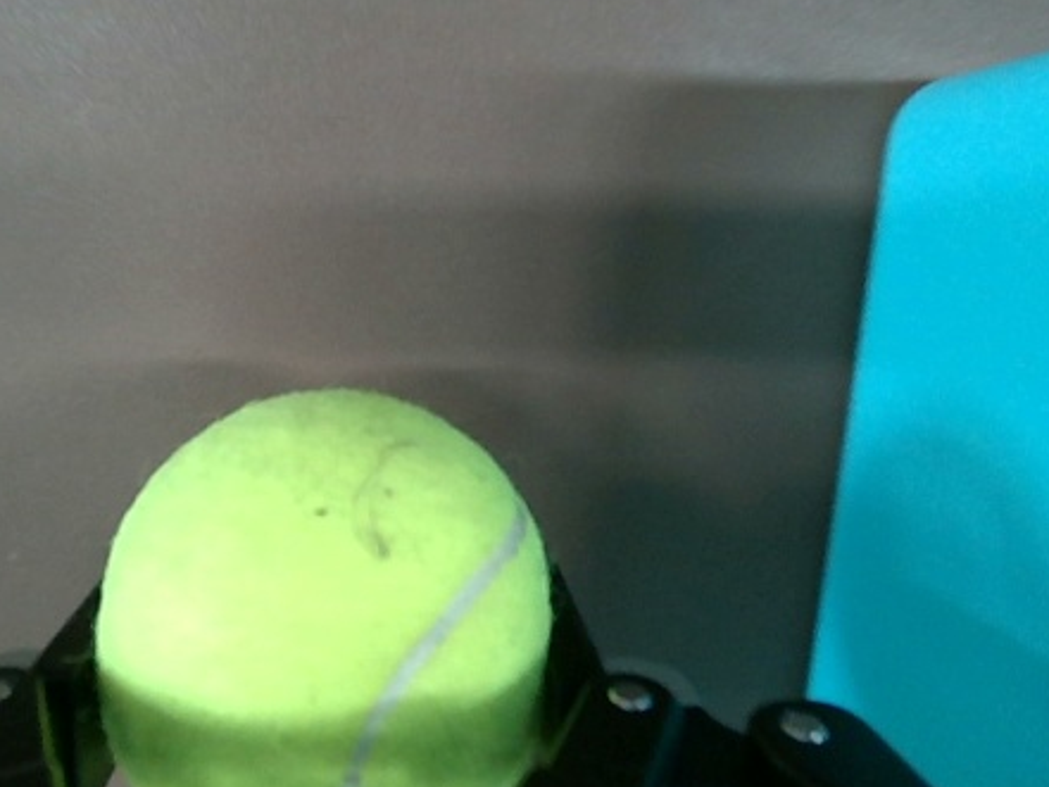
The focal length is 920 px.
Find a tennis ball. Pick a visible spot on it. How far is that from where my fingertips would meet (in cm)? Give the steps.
Where the fingertips would meet: pixel (342, 605), depth: about 16.4 cm
Tennis ball: pixel (327, 612), depth: about 11.0 cm
Ahead = object depth - fingertip depth = 11.0 - 16.4 = -5.4 cm
Right of the fingertips: about 0.2 cm
Down from the fingertips: about -1.9 cm
Total distance = sqrt(ahead^2 + right^2 + down^2) = sqrt((-5.4)^2 + 0.2^2 + (-1.9)^2) = 5.7 cm
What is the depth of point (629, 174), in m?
0.171
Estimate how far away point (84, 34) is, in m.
0.162
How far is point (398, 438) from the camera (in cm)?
12.6
